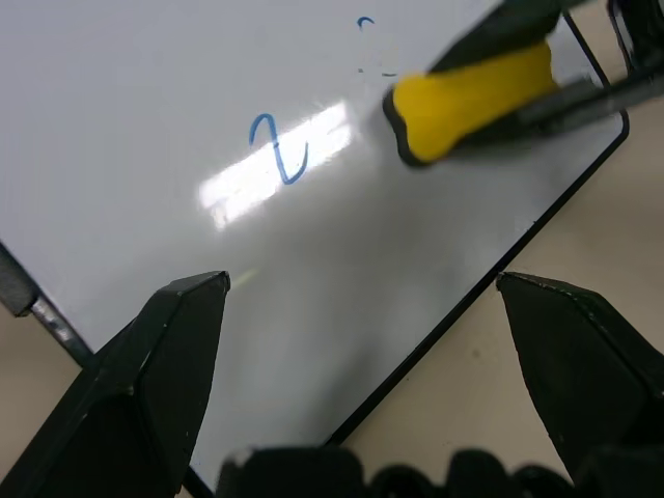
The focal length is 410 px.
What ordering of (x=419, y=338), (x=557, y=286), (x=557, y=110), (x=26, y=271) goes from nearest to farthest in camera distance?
1. (x=557, y=286)
2. (x=26, y=271)
3. (x=557, y=110)
4. (x=419, y=338)

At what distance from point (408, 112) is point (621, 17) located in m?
0.08

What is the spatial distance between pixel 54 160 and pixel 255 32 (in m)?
0.08

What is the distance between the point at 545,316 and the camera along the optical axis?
0.09 m

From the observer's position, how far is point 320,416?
5.69 inches

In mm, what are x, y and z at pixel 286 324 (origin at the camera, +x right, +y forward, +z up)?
(-16, 144, -26)

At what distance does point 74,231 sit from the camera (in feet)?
0.40

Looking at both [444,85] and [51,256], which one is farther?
[444,85]

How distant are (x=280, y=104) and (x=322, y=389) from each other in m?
0.11

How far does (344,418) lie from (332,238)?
0.07m

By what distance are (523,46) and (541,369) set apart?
126 millimetres

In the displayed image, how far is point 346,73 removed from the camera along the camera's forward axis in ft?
0.55

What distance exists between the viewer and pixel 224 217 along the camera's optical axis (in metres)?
0.14

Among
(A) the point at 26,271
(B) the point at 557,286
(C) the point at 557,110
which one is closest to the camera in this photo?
(B) the point at 557,286

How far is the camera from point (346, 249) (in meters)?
0.16

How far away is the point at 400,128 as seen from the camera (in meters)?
0.17

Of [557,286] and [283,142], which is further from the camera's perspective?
[283,142]

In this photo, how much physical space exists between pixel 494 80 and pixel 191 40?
0.11 meters

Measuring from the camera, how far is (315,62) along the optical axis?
162 mm

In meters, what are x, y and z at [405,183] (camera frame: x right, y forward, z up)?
(0.030, 0.170, 0.028)

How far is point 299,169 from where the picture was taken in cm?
15.3

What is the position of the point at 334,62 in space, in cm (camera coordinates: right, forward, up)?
(0.1, 16.5, 7.6)

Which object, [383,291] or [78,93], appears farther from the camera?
[383,291]
